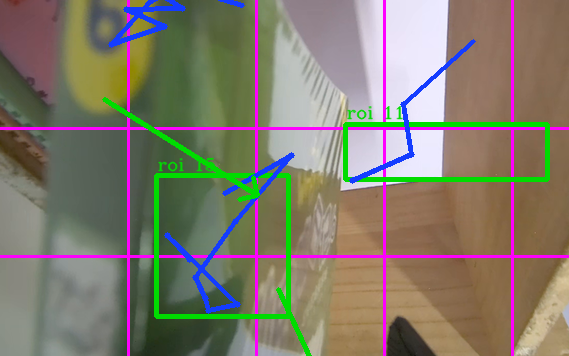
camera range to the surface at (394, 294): 37 cm
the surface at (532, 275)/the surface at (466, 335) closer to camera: the surface at (532, 275)
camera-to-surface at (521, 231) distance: 21 cm
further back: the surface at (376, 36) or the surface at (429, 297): the surface at (376, 36)
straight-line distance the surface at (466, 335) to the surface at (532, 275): 15 cm
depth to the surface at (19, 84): 12 cm
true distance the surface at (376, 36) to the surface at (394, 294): 30 cm
